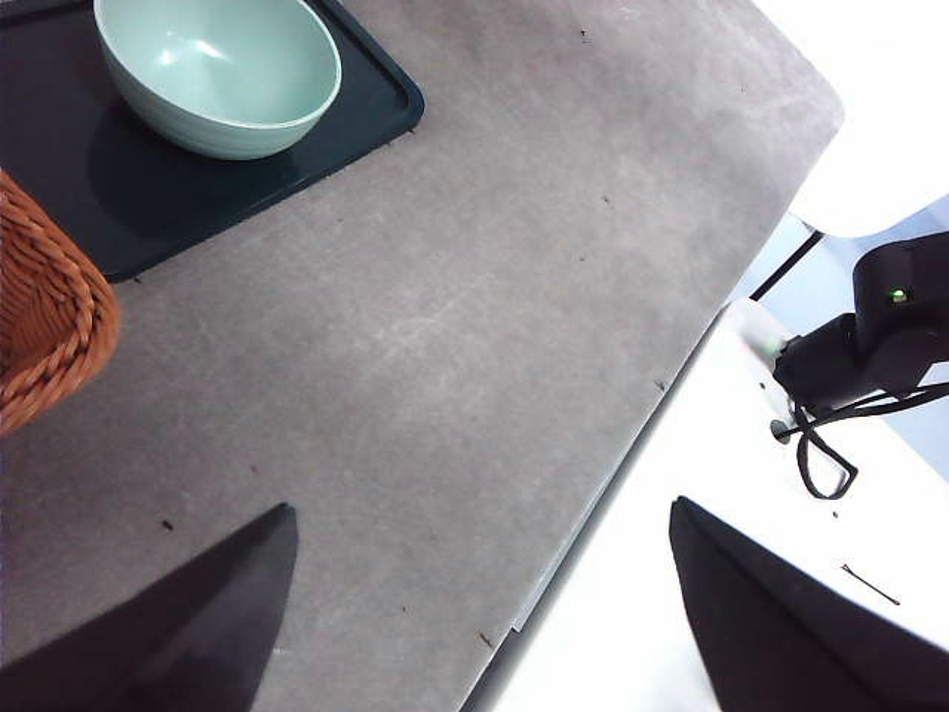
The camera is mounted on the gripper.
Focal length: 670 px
* **forward distance from fingertips along the gripper's axis to the pale green bowl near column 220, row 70:** 33.7 cm
* **TCP move to the dark tray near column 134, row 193 (L/R, U/D, F/B):** 18.2 cm left; 2.8 cm up; 25.2 cm forward
* **sideways offset of the pale green bowl from fingertips:** 16.1 cm left
* **the pale green bowl vert. offset from the tool axis, wrist cam:** 9.0 cm up
